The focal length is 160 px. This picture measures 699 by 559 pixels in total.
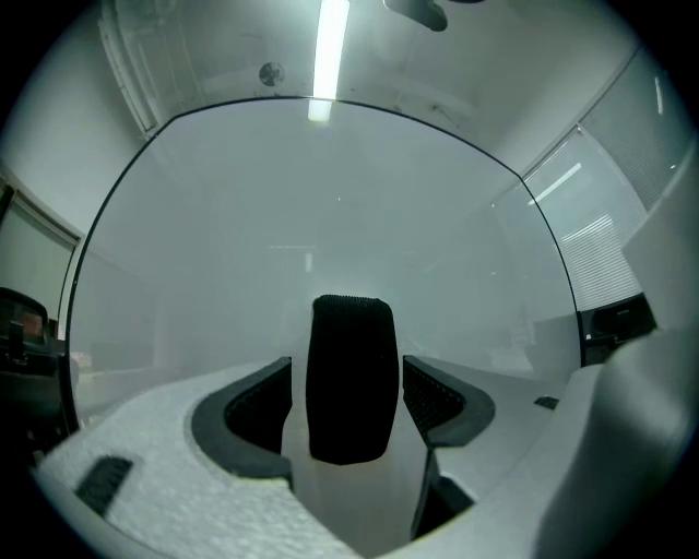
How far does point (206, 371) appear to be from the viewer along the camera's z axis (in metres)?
0.11

